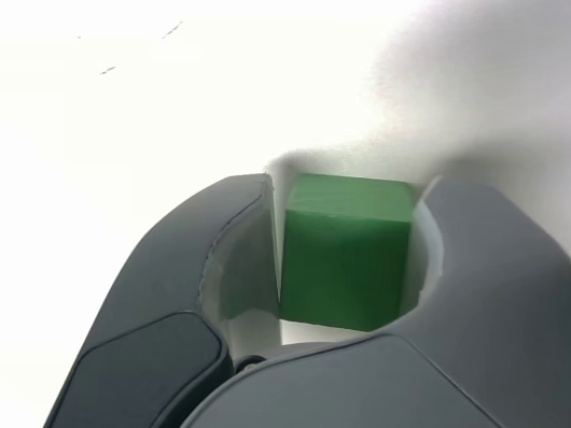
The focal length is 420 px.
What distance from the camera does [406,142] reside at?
14.9 centimetres

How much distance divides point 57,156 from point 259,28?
0.100 meters

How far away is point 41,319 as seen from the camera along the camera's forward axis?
0.692ft

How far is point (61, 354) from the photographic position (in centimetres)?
21.8

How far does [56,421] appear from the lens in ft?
0.192

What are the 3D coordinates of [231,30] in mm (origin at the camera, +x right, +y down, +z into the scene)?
(-19, -63, 142)

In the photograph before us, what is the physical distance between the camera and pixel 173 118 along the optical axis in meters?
0.158

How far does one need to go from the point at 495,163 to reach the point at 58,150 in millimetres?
169

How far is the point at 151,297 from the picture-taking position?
77 millimetres

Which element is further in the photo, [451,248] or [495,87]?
[495,87]

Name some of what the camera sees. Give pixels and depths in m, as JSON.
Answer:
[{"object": "green cube", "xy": [345, 252], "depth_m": 0.120}]

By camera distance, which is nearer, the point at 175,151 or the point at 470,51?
the point at 470,51

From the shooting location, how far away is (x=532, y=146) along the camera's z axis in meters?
0.142

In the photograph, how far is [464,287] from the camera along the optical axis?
0.071 metres

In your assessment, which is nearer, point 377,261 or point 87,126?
point 377,261

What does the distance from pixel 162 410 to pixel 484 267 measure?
0.189 ft

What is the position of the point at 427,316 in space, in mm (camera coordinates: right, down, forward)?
(22, 16, 66)

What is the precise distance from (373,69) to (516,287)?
3.66 inches
